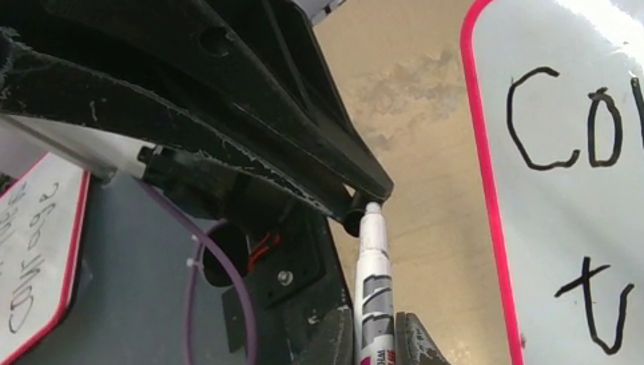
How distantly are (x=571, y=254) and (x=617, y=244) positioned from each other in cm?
2.2

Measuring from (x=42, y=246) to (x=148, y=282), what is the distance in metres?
0.243

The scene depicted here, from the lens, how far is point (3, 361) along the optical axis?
0.704 m

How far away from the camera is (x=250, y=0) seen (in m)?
0.199

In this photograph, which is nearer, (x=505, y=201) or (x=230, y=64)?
(x=230, y=64)

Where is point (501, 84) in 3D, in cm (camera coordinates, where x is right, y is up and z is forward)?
(8.7, 4.7, 27.6)

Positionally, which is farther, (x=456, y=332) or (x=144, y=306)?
(x=144, y=306)

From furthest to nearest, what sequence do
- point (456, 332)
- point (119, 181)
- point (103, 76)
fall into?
point (119, 181) → point (456, 332) → point (103, 76)

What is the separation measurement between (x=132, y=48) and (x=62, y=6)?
0.036 m

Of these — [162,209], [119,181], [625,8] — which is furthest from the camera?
[119,181]

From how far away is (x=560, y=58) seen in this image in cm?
25.7

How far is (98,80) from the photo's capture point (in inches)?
6.37

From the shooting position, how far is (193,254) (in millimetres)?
627

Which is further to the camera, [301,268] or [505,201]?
[301,268]

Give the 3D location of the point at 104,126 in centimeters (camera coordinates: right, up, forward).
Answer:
(-6.1, 1.6, 17.3)

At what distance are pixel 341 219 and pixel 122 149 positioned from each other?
62.0 cm

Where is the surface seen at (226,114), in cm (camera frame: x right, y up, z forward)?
(-2.9, 2.1, 18.4)

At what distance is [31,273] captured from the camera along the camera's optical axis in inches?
31.06

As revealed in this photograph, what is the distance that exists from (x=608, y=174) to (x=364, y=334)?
18.3 cm

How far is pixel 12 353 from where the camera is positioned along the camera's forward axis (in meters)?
0.697

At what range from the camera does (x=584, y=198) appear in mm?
257

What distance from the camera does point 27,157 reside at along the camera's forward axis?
3.578 ft

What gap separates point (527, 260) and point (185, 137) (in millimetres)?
179
